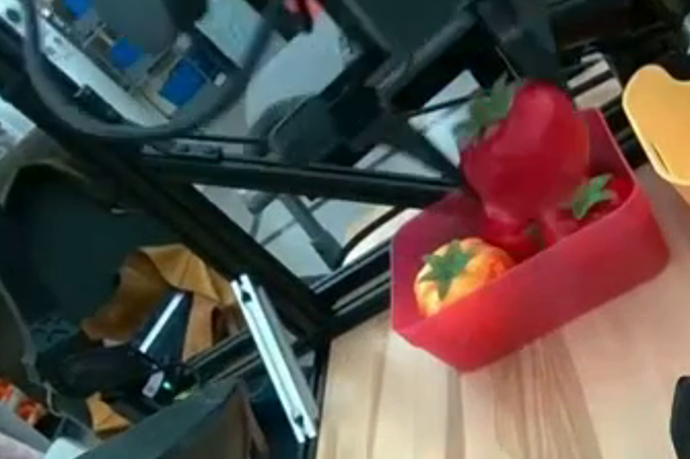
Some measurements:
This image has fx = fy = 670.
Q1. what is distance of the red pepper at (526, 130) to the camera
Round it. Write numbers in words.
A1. thirty-two centimetres

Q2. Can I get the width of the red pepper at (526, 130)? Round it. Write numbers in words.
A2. six centimetres

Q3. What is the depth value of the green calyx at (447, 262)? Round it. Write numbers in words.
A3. forty-seven centimetres

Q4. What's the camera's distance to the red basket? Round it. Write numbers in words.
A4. forty-two centimetres

